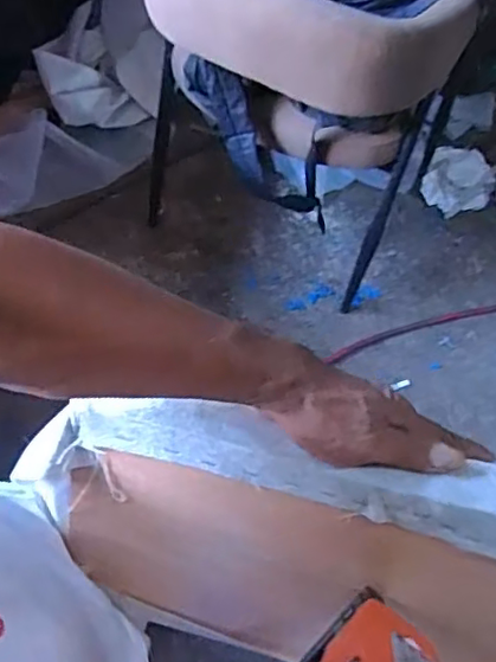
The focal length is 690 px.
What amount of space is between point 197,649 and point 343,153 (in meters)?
0.827

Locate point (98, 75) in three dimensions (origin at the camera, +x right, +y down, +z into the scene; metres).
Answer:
(-0.347, -0.596, 1.578)

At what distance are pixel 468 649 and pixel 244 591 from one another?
163 millimetres

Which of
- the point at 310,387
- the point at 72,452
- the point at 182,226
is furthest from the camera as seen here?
the point at 182,226

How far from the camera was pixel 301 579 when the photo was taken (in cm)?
49.7

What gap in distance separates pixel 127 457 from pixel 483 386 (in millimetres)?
1077

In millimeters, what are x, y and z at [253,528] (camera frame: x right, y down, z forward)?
(4, 136, 479)

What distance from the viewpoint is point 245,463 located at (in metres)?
0.445

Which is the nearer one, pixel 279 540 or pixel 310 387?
pixel 310 387

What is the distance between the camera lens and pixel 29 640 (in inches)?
12.74

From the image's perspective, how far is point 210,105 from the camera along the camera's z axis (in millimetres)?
1110

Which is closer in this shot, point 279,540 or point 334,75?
point 279,540

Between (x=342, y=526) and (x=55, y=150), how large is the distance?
4.259 ft

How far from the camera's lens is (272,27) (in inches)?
34.18

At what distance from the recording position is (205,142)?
1.589 metres

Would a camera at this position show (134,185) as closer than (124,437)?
No

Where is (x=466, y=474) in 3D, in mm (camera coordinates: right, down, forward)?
(140, 91, 443)

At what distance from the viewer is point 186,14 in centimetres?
97.1

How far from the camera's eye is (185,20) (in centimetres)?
98.3

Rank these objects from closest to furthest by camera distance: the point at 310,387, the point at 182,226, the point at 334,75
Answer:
the point at 310,387
the point at 334,75
the point at 182,226

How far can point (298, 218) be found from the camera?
60.45 inches

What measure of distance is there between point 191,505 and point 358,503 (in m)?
0.114

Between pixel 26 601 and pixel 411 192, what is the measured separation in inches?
55.15
